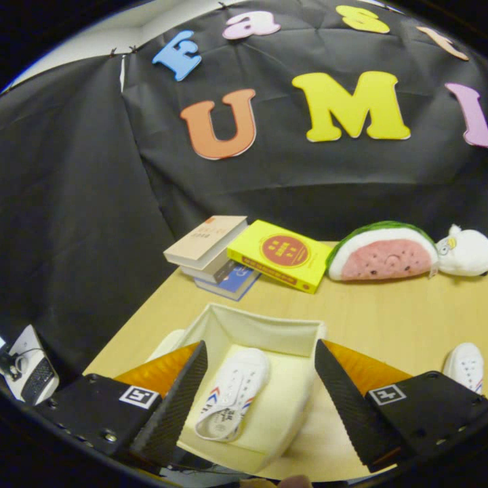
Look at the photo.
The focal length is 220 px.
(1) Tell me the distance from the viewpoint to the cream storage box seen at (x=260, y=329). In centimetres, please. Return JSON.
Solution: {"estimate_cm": 31.7}
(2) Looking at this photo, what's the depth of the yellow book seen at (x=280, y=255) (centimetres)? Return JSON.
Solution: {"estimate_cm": 56.0}
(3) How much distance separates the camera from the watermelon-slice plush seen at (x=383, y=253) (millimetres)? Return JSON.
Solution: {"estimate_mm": 458}
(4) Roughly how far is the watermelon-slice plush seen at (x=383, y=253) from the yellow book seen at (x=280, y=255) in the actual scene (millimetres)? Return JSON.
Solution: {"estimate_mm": 256}
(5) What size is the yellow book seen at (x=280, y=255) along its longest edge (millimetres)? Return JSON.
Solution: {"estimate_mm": 254}
